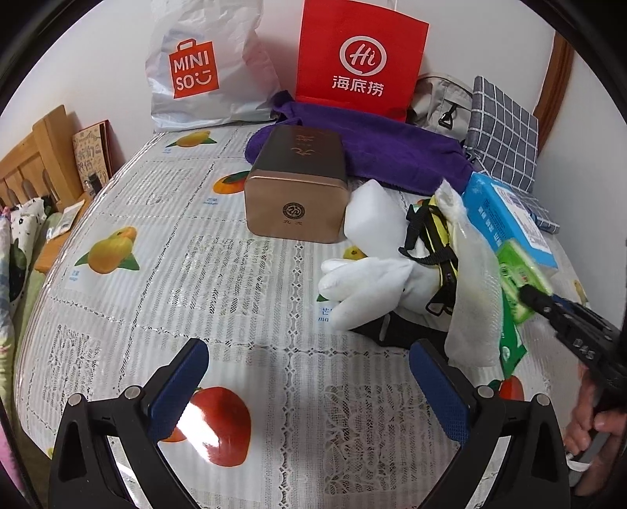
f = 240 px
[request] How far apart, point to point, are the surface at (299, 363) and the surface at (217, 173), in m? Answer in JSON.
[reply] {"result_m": 0.243}
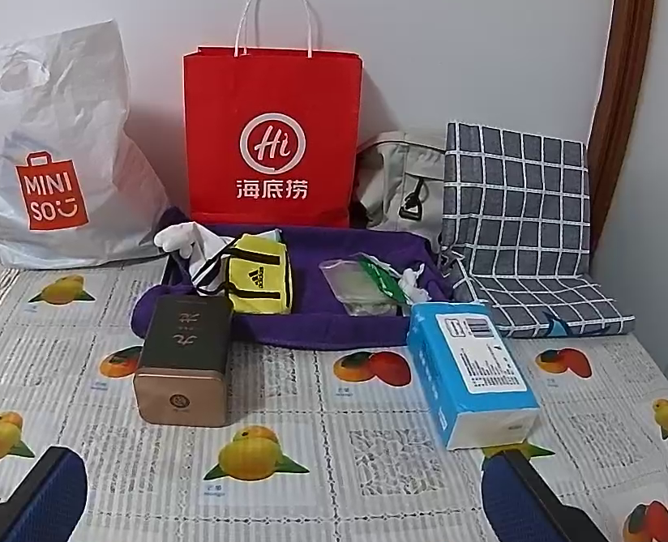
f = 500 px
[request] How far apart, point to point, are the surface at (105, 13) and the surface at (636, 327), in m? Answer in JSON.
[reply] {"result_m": 1.013}
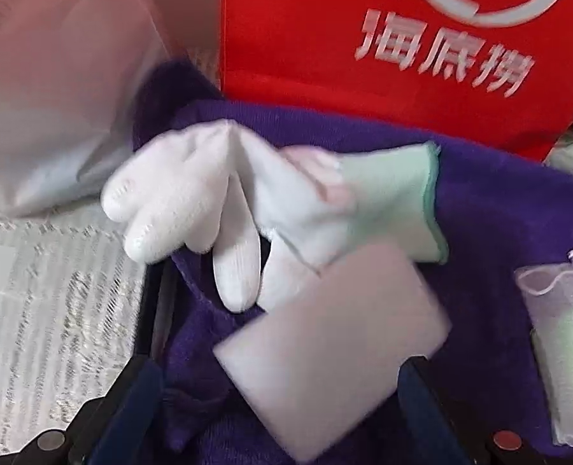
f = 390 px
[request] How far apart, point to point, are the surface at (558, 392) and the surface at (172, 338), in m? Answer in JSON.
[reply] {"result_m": 0.202}
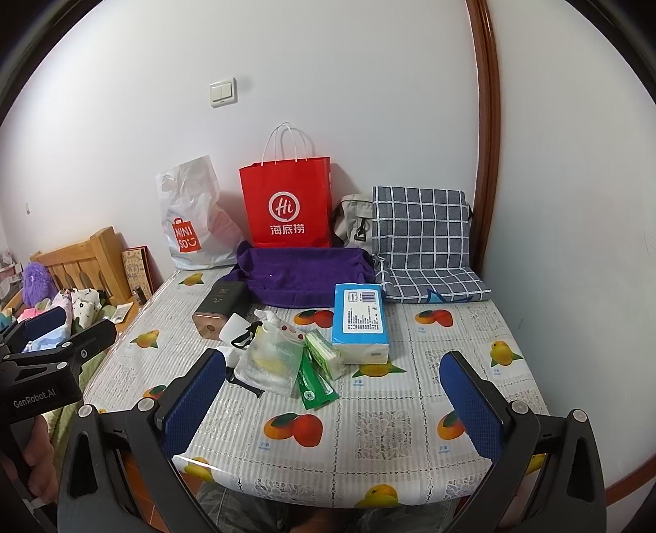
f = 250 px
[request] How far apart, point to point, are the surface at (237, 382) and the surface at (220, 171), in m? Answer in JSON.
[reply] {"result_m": 0.650}
